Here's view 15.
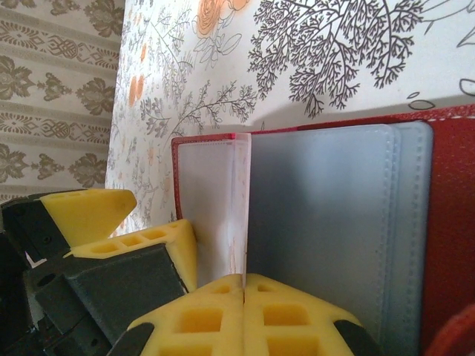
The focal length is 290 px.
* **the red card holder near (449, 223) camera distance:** 57 millimetres
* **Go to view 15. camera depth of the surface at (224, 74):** 159 millimetres
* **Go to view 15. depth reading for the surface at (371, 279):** 68 millimetres
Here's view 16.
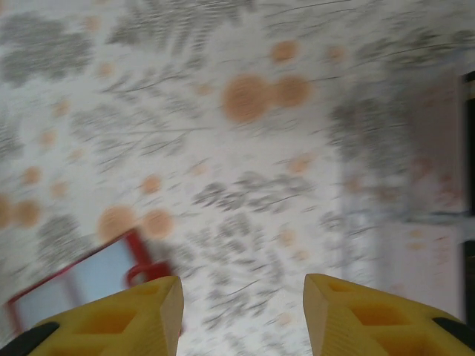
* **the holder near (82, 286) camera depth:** 279 millimetres
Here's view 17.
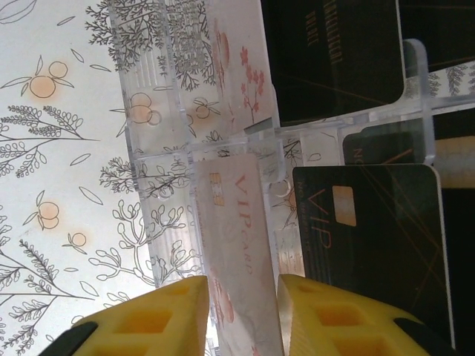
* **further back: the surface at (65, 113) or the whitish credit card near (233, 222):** the surface at (65, 113)
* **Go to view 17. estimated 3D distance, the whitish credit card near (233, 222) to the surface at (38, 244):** 113 millimetres
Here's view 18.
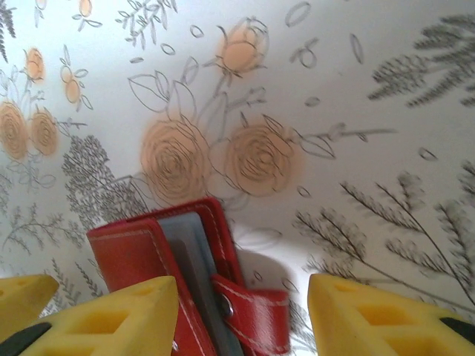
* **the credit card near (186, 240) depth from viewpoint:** 111 millimetres
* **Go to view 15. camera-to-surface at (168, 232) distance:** 140 millimetres
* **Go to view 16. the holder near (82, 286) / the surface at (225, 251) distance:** 147 millimetres
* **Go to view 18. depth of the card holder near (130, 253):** 113 millimetres
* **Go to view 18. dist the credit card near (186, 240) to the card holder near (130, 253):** 23 millimetres
